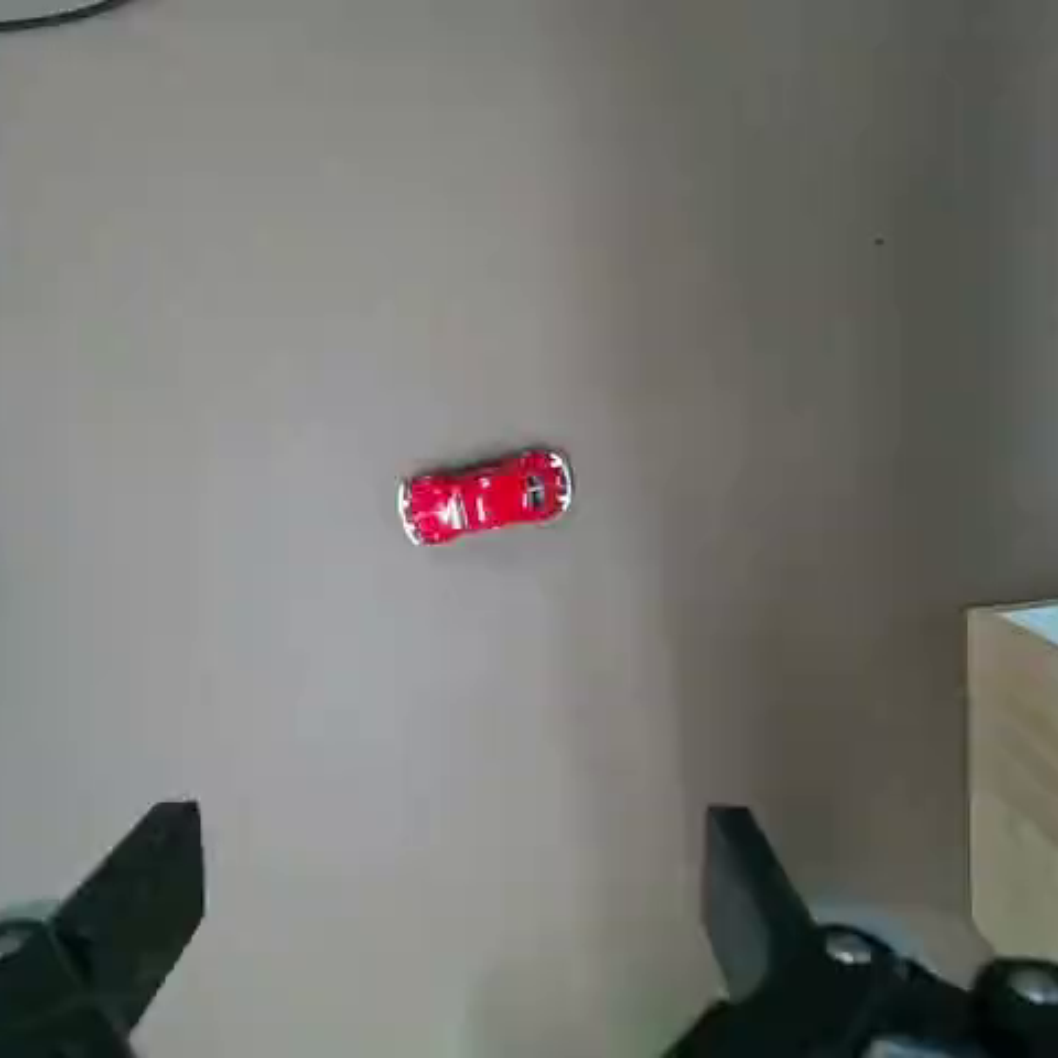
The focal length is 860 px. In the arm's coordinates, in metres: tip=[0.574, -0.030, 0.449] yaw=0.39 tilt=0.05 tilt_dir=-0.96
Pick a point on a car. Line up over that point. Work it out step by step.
Car: at (483, 494)
Where the gripper would land: (495, 505)
Gap right in the image ≈ -0.008 m
Gap up in the image ≈ 0.007 m
Image right, in the arm's axes = (cos(yaw), sin(yaw)) = (cos(0.39), sin(0.39)) = (0.925, 0.380)
Image up, in the arm's axes = (-sin(yaw), cos(yaw)) = (-0.380, 0.925)
Move = gap right * image right + gap up * image up = -0.008 * (0.925, 0.380) + 0.007 * (-0.380, 0.925) = (-0.010, 0.003) m
Goal = tip + move = (0.574, -0.030) + (-0.010, 0.003) = (0.564, -0.027) m
Distance to move = sqrt((-0.010)^2 + 0.003^2) = 0.010 m
Lined up before the move (within 0.02 m)? 0.010 < 0.02, so yes
